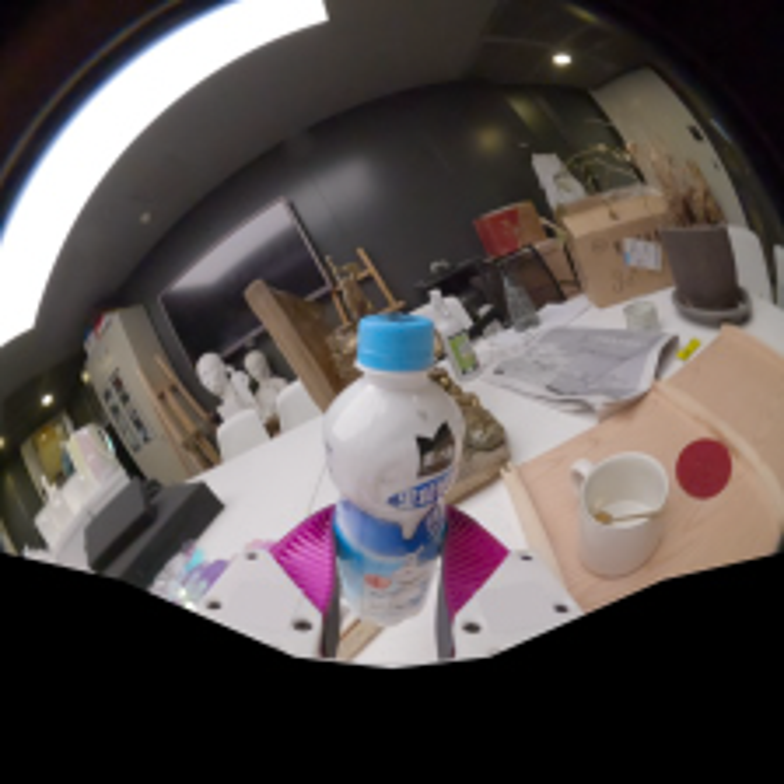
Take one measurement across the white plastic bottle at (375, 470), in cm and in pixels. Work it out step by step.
True size ≈ 4.1 cm
Opposite edges: (330, 470), (456, 470)
Size in pixels = 456 - 330 = 126 px
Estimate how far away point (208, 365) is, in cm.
213.6
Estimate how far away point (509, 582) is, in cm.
7.7
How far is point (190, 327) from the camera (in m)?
2.27
